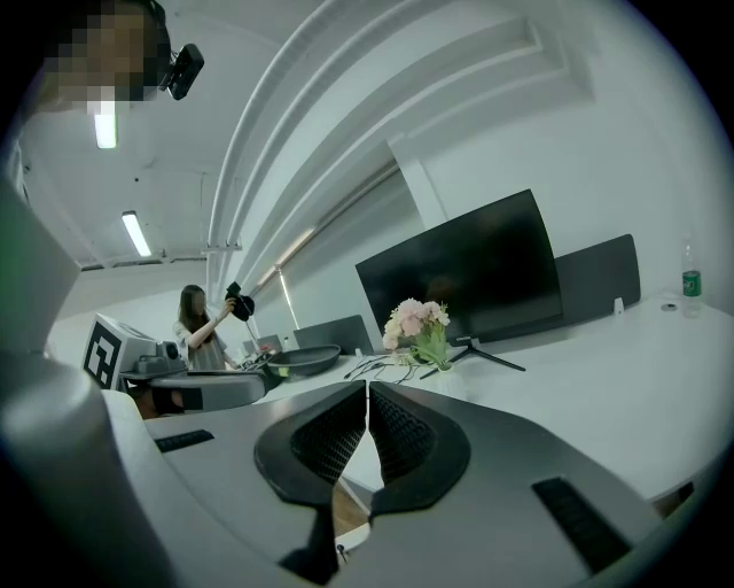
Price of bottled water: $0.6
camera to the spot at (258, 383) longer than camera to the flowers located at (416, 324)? No
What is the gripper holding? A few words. Nothing, it's empty.
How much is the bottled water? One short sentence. The bottled water costs $0.6.
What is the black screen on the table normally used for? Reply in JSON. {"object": "monitor", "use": "displaying images and information from a computer"}
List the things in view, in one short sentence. In view are a black monitor, pink and white flowers, a black pan, a plastic bottle, white tables, ceiling lights, pipes and two people.
